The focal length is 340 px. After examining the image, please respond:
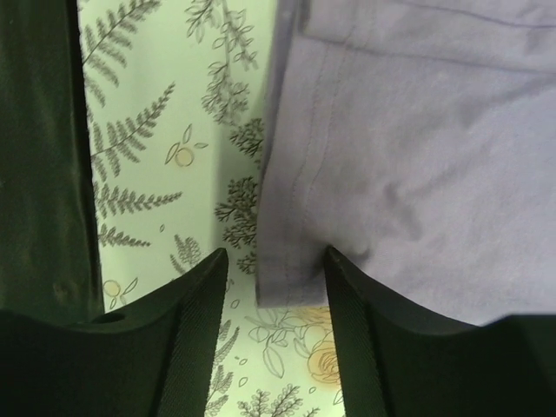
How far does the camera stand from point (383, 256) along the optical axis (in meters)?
0.152

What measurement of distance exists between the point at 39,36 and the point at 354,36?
0.381 ft

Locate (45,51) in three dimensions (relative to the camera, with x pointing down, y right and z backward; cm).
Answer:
(-6.0, -8.8, -12.7)

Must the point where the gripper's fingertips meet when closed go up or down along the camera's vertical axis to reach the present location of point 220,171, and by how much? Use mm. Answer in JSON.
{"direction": "up", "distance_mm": 36}

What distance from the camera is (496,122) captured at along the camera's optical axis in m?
0.135

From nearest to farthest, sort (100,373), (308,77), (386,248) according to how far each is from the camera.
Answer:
(100,373)
(308,77)
(386,248)

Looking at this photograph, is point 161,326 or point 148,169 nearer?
point 161,326

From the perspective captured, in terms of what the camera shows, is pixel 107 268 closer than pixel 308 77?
No

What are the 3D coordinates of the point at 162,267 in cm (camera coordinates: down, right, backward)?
(2.5, -5.3, -15.6)

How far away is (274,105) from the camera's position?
13.3 centimetres

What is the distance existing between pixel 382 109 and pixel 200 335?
10.5 cm

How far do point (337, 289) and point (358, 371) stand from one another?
0.035 metres

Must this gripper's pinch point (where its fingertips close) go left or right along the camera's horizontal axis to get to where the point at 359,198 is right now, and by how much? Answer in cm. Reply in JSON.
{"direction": "right", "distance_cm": 3.5}

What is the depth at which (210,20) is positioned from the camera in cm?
12.3

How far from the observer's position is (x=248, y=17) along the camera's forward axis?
12.3 cm

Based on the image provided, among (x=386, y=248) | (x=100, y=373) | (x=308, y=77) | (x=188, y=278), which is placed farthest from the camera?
(x=386, y=248)

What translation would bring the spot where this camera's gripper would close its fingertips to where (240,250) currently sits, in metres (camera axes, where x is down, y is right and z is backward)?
(-0.002, -0.016, -0.004)

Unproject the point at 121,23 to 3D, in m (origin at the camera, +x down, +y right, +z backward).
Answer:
(-0.069, -0.058, -0.124)

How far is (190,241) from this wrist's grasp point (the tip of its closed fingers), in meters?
0.038

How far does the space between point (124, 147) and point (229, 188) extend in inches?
1.80

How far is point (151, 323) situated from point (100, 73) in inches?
4.13

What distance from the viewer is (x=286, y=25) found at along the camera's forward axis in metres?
0.124

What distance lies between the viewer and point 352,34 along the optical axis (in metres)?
0.122

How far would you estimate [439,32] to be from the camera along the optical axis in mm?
123

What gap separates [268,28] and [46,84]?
0.088 m

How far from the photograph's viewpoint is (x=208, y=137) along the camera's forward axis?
0.449 feet

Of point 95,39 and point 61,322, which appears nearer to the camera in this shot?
point 95,39
